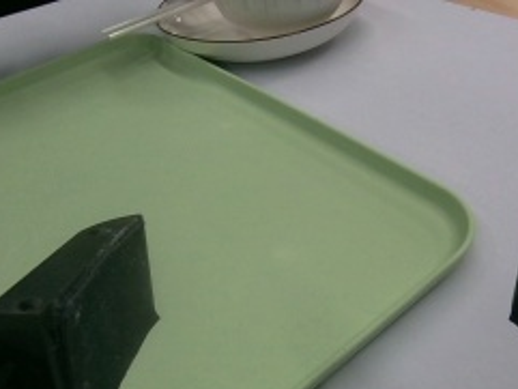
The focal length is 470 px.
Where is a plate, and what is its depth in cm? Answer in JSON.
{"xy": [269, 44], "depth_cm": 34.9}
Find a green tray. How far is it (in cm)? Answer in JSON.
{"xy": [304, 235], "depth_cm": 23.8}
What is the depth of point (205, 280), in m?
0.22
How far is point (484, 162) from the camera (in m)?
0.27
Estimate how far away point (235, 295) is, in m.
0.22
